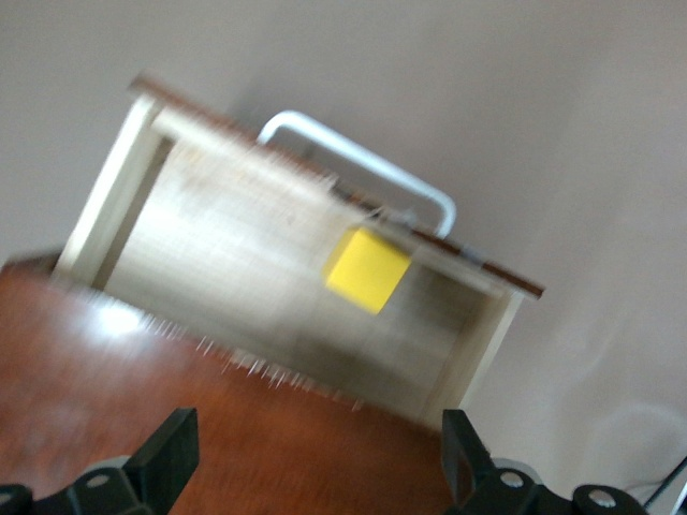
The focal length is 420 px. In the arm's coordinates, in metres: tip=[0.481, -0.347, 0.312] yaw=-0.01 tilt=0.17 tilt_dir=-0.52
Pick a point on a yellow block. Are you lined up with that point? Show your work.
Yellow block: pixel (366, 267)
Going straight down, the gripper lands at: (301, 298)
Gap right in the image ~ 0.048 m
Gap up in the image ~ 0.032 m
Image right, in the arm's axes = (cos(yaw), sin(yaw)) = (cos(-0.01), sin(-0.01)) = (1.000, -0.010)
Image up, in the arm's axes = (-sin(yaw), cos(yaw)) = (0.010, 1.000)
Move = gap right * image right + gap up * image up = 0.048 * (1.000, -0.010) + 0.032 * (0.010, 1.000) = (0.048, 0.032) m
Target = tip + move = (0.481, -0.347) + (0.048, 0.032) = (0.529, -0.315) m
Distance to move = sqrt(0.048**2 + 0.032**2) = 0.058 m
Lined up (within 0.02 m)? 0.058 >= 0.02, so no
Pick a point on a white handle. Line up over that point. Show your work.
White handle: pixel (292, 120)
Going straight down, the gripper lands at: (301, 298)
Gap right in the image ~ 0.001 m
Gap up in the image ~ 0.166 m
Image right, in the arm's axes = (cos(yaw), sin(yaw)) = (cos(-0.01), sin(-0.01)) = (1.000, -0.010)
Image up, in the arm's axes = (-sin(yaw), cos(yaw)) = (0.010, 1.000)
Move = gap right * image right + gap up * image up = 0.001 * (1.000, -0.010) + 0.166 * (0.010, 1.000) = (0.003, 0.166) m
Target = tip + move = (0.481, -0.347) + (0.003, 0.166) = (0.484, -0.181) m
Distance to move = sqrt(0.003**2 + 0.166**2) = 0.166 m
Lined up to begin with (within 0.02 m)? 0.166 >= 0.02, so no
